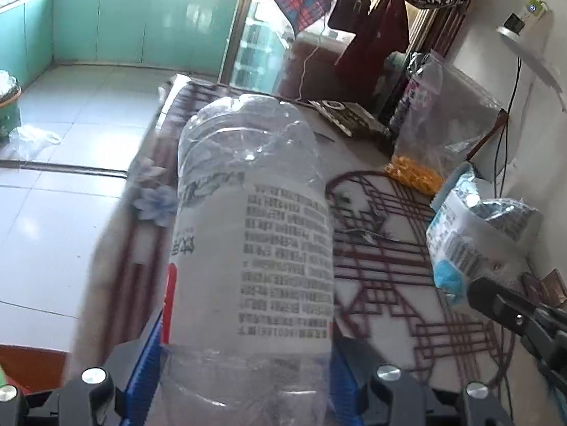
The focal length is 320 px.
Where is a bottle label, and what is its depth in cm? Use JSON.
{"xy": [249, 285], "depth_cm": 8.4}
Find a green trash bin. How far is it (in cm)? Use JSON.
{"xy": [3, 116], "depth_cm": 129.6}
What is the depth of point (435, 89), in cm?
47.8
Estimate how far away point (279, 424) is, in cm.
8.5
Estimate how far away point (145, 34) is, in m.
2.067
